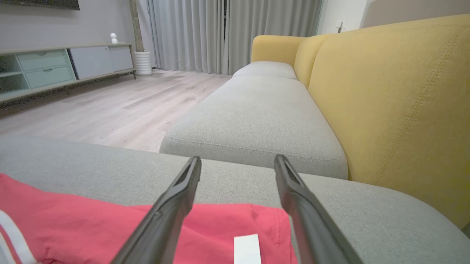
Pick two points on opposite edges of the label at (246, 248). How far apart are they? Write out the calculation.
Physical span ≈ 2.5 cm
Endpoints: (234, 248), (259, 248)
Span in pixels = 259 − 234 = 25 px
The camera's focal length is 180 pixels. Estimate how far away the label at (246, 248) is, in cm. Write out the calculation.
Distance from the camera = focal length × physical span ÷ span in pixels = 180 × 2.5 ÷ 25 = 18.0 cm
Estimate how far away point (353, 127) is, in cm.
52.7
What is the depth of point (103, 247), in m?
0.180
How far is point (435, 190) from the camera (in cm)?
38.4
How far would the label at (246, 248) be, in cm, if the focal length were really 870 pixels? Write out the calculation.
Distance from the camera = focal length × physical span ÷ span in pixels = 870 × 2.5 ÷ 25 = 87.0 cm
